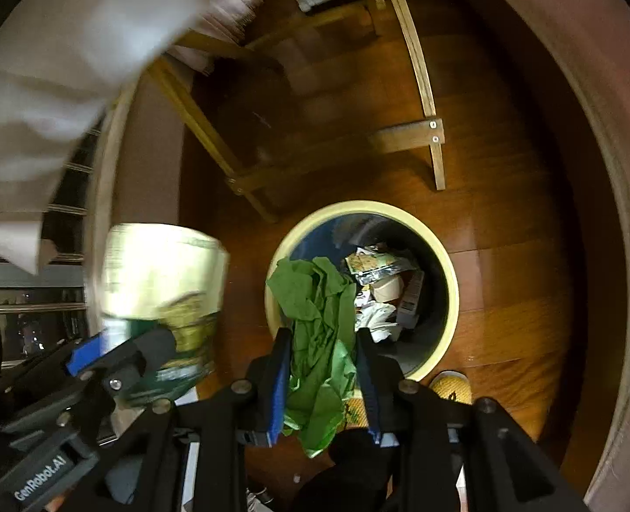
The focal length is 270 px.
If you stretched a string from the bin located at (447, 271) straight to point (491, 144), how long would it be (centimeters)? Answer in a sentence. Point (491, 144) lies at a distance from the bin located at (447, 271) of about 39.3cm.
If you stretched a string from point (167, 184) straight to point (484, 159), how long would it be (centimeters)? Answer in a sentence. Point (484, 159) lies at a distance from point (167, 184) of about 81.9cm.
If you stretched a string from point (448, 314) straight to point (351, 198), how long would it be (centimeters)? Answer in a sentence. Point (351, 198) lies at a distance from point (448, 314) of about 36.8cm.
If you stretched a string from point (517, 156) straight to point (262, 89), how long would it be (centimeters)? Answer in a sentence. Point (262, 89) lies at a distance from point (517, 156) of about 73.8cm.
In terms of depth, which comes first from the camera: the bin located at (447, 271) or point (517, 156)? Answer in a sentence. Comparing the bin located at (447, 271) and point (517, 156), the smaller distance from the camera belongs to the bin located at (447, 271).
